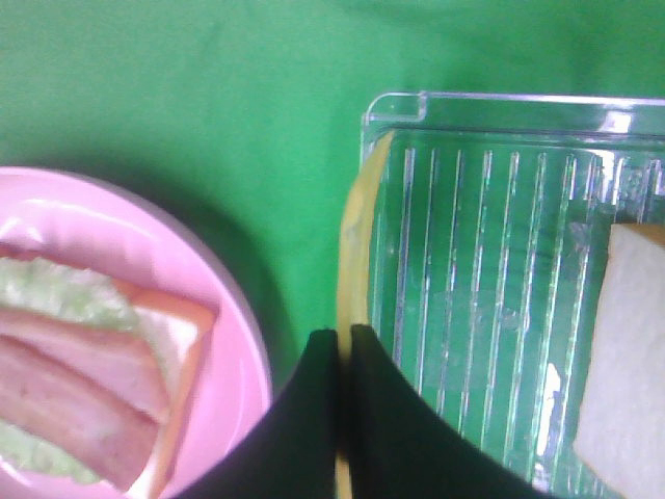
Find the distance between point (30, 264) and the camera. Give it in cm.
24.0 cm
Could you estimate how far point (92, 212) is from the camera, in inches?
9.7 in
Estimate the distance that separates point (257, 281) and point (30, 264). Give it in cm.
10.3 cm
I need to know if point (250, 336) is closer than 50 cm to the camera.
yes
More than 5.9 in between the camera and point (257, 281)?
yes
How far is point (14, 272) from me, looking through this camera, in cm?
24.2 cm
